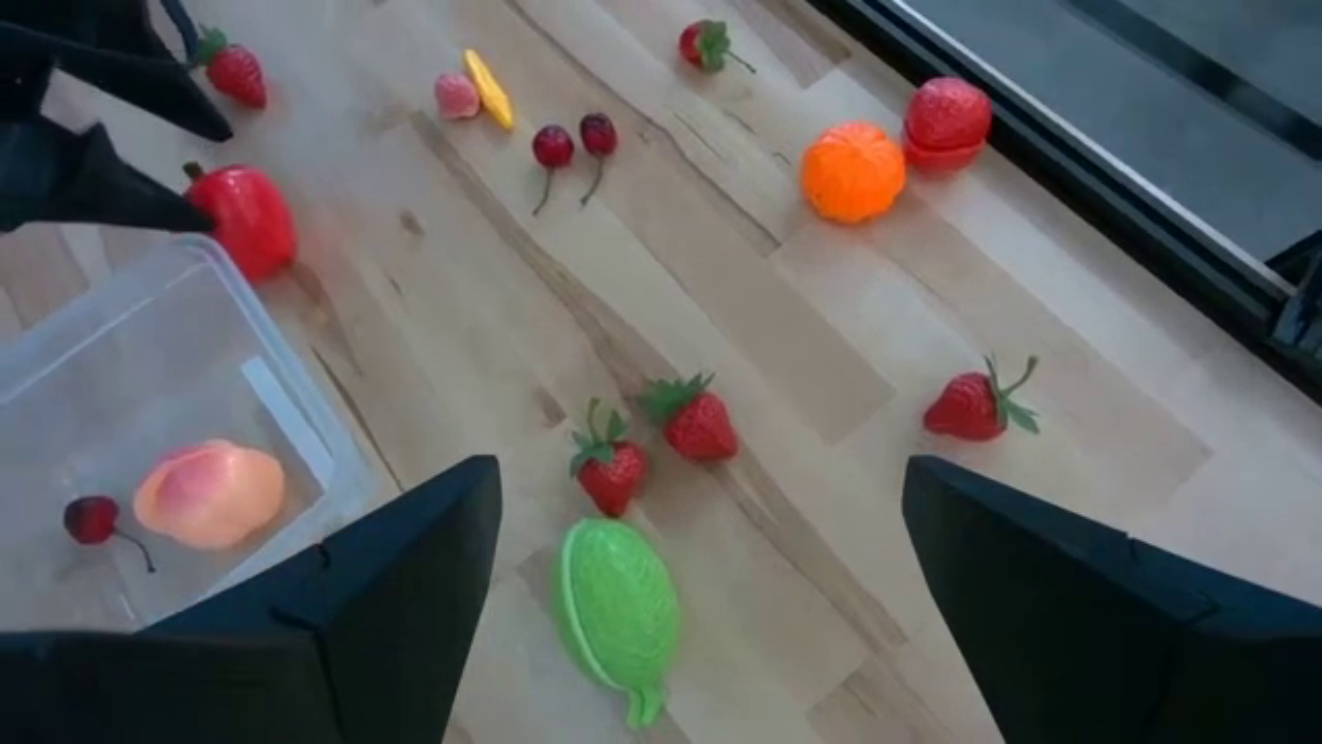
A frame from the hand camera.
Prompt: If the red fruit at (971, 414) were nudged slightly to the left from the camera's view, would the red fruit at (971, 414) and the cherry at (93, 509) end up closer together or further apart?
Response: closer together

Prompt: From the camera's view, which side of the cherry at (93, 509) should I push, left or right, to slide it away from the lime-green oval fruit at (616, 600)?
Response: right

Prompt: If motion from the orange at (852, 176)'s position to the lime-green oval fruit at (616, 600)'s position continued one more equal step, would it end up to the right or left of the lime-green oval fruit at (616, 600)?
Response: left

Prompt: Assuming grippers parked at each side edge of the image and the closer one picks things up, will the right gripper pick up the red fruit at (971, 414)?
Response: yes

